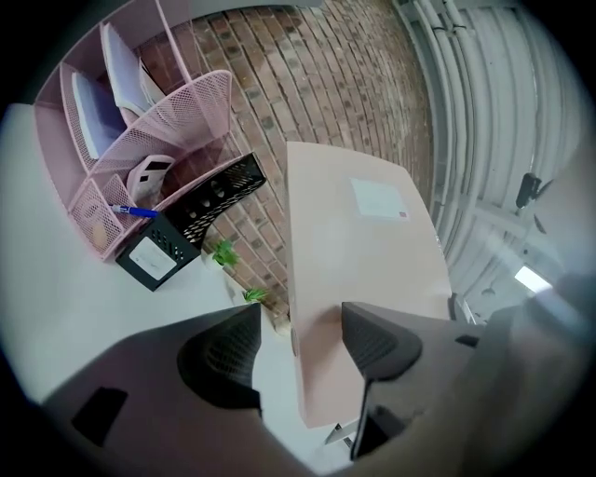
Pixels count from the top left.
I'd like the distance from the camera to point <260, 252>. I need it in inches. 21.8in
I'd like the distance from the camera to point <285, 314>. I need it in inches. 24.0in
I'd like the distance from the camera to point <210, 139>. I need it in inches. 11.9in
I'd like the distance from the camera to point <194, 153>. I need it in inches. 12.4in
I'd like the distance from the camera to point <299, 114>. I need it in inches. 15.4in
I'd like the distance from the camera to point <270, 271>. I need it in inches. 24.3in
